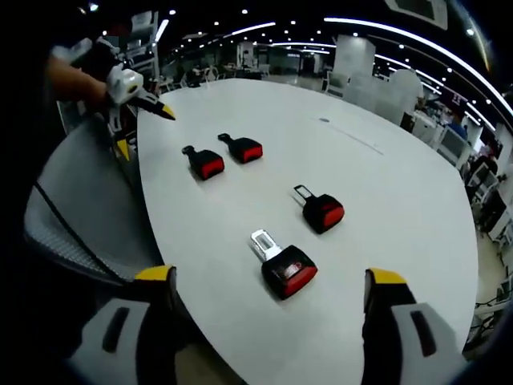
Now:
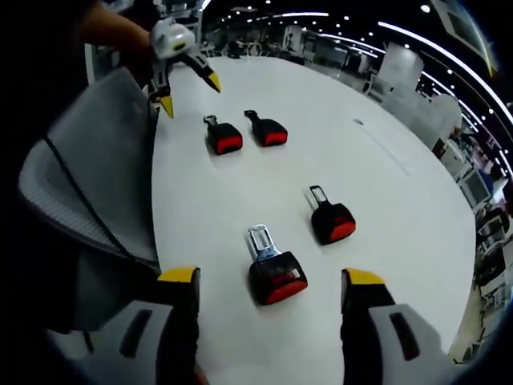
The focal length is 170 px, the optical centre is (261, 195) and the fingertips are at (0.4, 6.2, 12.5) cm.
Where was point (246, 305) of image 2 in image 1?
[266, 302]
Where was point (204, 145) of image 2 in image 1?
[189, 174]
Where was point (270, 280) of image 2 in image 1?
[283, 275]
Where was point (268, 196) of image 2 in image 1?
[258, 204]
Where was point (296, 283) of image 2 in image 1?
[308, 271]
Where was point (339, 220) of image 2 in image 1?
[327, 208]
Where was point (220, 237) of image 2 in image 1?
[226, 248]
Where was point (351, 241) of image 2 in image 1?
[344, 223]
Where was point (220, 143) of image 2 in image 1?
[204, 169]
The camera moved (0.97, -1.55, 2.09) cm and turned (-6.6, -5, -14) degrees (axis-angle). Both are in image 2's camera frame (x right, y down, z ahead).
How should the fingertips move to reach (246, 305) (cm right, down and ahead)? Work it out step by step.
In image 1: (266, 302)
Lens distortion: large, but it mostly cancels out here
Without the rotation = (266, 302) rotated by (6.6, 5, 14) degrees = (258, 276)
Disparity in y = 276 - 305 = -29 px
Pixels from centre = 276 - 195 = 81 px
Depth = (focal length * move down - pixels from centre * move ahead) / disparity = (170 * (-1.55) - 81 * 2.09) / (-29) = (-263.5 - 169.29) / (-29) = -432.79 / (-29) = 14.9 cm
Right of the camera: about -1.5 cm
Down from the camera: about 11.3 cm
From the fingertips = (right, down, depth) - fingertips = (-1.5, 11.3, 14.9) - (0.4, 6.2, 12.5) = (-1.9, 5.1, 2.4) cm
Would the fingertips close on that exact spot? no
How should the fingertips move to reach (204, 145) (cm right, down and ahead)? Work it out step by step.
In image 1: (189, 174)
Lens distortion: too large to triangulate
Depth by eye: about 29.7 cm
Right of the camera: about -10.6 cm
Down from the camera: about -9.5 cm
From the fingertips = (right, down, depth) - fingertips = (-10.6, -9.5, 29.7) - (0.4, 6.2, 12.5) = (-11.0, -15.7, 17.2) cm
Would the fingertips close on that exact spot? no
